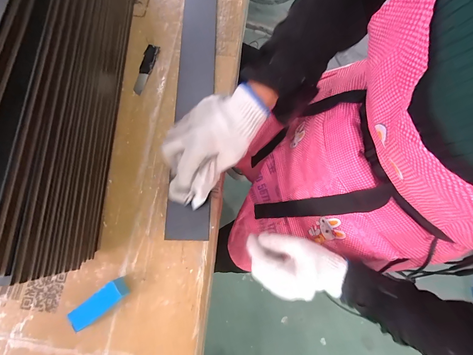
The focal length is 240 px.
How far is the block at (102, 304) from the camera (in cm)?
30.1
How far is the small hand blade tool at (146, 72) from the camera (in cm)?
42.4
